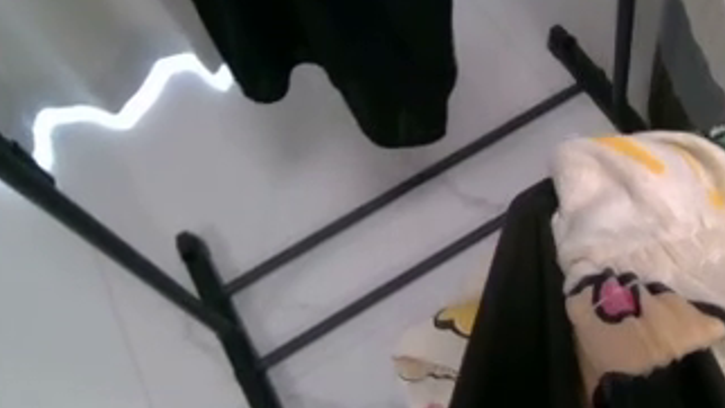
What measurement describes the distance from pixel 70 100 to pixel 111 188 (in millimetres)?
220

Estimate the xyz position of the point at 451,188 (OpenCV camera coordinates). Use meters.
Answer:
(0.144, -0.024, 1.170)

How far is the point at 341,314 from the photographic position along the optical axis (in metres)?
1.109

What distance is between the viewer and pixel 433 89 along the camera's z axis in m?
0.830

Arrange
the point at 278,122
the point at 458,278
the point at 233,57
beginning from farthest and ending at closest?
the point at 278,122 → the point at 458,278 → the point at 233,57

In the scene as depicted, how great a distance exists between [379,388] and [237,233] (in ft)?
1.157

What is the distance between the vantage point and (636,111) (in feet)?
3.706

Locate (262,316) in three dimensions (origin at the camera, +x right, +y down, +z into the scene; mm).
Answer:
(-145, 170, 1139)

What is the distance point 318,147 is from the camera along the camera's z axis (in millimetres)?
1267

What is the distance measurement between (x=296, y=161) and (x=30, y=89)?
0.536 meters

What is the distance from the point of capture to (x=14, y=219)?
1320 millimetres

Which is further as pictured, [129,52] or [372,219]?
[129,52]

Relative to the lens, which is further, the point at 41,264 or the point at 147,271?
the point at 41,264

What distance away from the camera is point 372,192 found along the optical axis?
1.199 meters

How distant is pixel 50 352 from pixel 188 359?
0.215 meters

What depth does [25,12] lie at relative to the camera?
134.1 centimetres

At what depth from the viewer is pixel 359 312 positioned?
110.5 centimetres

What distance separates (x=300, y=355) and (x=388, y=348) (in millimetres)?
129

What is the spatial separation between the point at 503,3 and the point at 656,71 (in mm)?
405

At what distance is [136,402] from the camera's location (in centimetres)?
111.6

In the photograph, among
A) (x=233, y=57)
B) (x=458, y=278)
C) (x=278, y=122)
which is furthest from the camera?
(x=278, y=122)

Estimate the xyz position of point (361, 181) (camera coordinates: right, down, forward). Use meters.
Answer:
(0.002, -0.035, 1.216)

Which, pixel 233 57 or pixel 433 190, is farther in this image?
pixel 433 190
